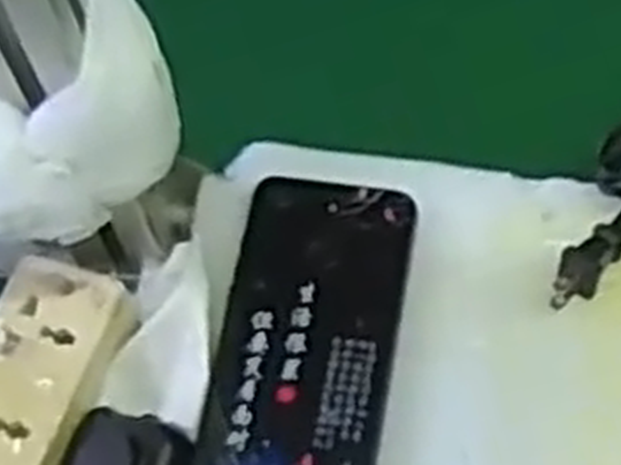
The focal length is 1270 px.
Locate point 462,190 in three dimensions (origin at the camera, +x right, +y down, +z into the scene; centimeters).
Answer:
(7.0, -1.9, 58.2)

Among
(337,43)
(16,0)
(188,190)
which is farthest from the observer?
(337,43)

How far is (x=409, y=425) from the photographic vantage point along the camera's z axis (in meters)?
0.53

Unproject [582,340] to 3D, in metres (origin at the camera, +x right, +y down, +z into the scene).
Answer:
(0.119, 0.047, 0.550)

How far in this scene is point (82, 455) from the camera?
52.5cm

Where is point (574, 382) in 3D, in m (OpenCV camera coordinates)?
(0.113, 0.064, 0.539)

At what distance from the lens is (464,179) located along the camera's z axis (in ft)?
1.92

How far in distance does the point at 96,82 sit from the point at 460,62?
40.1cm

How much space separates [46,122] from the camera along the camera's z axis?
0.47 metres

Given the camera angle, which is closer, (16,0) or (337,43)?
(16,0)

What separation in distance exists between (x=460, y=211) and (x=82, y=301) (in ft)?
0.57

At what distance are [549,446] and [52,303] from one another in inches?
8.79

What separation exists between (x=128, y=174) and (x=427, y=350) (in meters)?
0.15

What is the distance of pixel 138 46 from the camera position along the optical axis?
19.11 inches

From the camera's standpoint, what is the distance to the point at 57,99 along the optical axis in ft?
1.53

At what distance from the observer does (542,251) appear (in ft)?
1.88

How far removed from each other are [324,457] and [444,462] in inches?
1.97

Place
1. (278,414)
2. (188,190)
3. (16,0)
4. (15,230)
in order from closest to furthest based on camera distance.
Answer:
(16,0) < (15,230) < (278,414) < (188,190)

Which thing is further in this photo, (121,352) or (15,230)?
(121,352)

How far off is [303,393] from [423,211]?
0.338 ft

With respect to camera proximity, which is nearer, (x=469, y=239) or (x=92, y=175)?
(x=92, y=175)

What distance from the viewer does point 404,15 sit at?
2.701ft

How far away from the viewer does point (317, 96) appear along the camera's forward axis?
0.82 m
